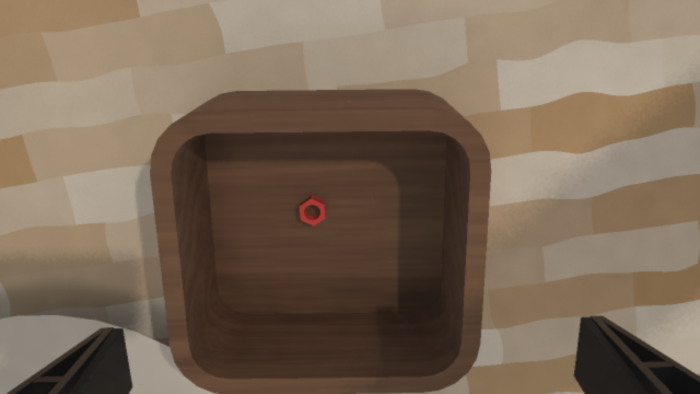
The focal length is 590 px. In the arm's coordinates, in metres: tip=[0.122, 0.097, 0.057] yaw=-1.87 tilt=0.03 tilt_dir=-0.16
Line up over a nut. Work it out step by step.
Nut: pixel (312, 218)
Spot straight below the gripper: (350, 210)
Gap right in the image ≈ -0.015 m
Gap up in the image ≈ -0.002 m
Image right, in the arm's axes = (cos(yaw), sin(yaw)) = (cos(-1.87), sin(-1.87)) = (-0.295, -0.956)
Image up, in the arm's axes = (-sin(yaw), cos(yaw)) = (0.956, -0.295)
Move = gap right × image right + gap up × image up = -0.015 × (-0.295, -0.956) + (-0.002) × (0.956, -0.295) = (0.003, 0.015) m
New position = tip + move = (0.122, 0.097) + (0.003, 0.015) = (0.125, 0.112) m
Distance to move = √(0.003² + 0.015²) = 0.015 m
Lined up to begin with (within 0.02 m)? 0.015 < 0.02, so yes
